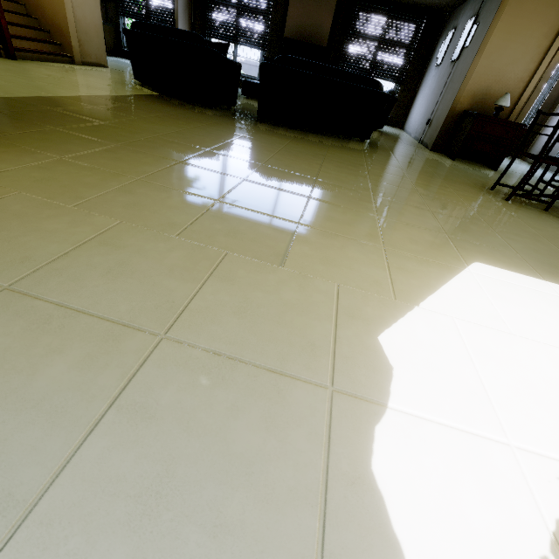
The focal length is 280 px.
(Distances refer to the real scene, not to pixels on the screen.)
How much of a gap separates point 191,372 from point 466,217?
260cm

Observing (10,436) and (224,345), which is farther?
(224,345)

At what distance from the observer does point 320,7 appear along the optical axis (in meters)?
7.88

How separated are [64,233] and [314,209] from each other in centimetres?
135

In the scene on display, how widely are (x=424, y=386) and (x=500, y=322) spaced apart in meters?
0.64

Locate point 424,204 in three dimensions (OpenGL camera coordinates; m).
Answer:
(1.28, 0.66, -2.47)

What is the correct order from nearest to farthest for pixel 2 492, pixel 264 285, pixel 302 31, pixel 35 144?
pixel 2 492 < pixel 264 285 < pixel 35 144 < pixel 302 31

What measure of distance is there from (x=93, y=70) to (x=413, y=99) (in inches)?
336

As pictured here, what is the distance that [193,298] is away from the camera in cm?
95

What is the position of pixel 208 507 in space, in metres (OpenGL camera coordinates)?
(-0.13, -0.42, -0.52)

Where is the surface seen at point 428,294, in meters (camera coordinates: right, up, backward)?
(0.68, -0.07, -1.28)

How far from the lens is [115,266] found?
3.29 feet

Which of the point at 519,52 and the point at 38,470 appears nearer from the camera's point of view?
the point at 38,470

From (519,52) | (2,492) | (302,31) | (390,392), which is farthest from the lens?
(302,31)

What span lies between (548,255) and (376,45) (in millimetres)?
9030

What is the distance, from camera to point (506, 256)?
1857 millimetres

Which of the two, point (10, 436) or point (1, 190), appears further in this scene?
point (1, 190)

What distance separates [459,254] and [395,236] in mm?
406

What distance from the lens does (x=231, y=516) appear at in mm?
516

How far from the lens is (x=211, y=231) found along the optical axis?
4.40 feet

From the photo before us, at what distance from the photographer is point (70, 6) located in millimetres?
5105

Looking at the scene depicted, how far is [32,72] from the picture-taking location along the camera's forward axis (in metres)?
3.91

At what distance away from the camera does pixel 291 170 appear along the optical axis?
2.49 m
